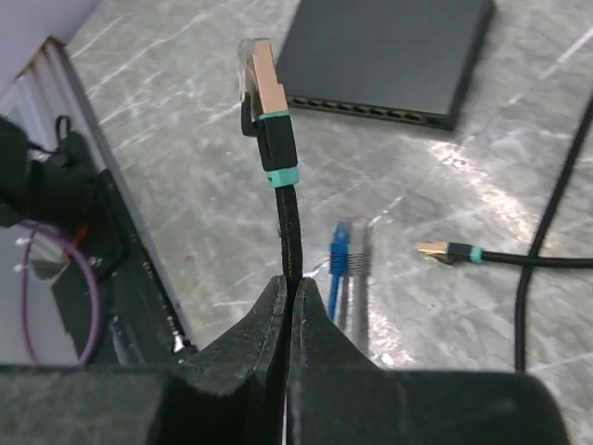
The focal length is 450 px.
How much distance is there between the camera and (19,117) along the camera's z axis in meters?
0.632

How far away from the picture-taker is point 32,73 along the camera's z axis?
0.644 m

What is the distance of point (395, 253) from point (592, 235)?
12.0 cm

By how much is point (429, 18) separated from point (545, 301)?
0.207 m

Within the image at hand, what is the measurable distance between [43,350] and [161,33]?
1.221 feet

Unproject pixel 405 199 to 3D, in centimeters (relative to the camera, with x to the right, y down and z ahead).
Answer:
(7.8, -1.6, 32.2)

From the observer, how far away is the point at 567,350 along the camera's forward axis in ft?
0.817

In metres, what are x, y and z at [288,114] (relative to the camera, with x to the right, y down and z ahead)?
(-0.002, -0.032, 0.134)

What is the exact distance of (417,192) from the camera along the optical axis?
318 mm

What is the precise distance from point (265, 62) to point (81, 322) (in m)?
0.415

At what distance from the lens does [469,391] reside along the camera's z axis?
0.106ft

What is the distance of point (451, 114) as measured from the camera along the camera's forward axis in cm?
29.7

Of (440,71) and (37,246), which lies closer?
(440,71)

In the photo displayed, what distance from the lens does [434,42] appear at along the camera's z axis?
312 mm

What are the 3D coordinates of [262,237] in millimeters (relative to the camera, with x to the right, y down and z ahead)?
(-28, 12, 377)

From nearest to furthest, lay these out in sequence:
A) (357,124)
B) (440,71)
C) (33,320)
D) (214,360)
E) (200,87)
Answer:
(214,360)
(440,71)
(357,124)
(200,87)
(33,320)

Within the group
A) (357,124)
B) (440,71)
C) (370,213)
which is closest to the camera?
(440,71)

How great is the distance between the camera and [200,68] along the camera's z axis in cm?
47.0

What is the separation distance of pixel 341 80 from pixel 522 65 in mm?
127

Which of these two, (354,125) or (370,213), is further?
(354,125)

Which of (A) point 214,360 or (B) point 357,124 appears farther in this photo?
(B) point 357,124

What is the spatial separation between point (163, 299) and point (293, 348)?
351mm

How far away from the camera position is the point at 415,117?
1.057ft
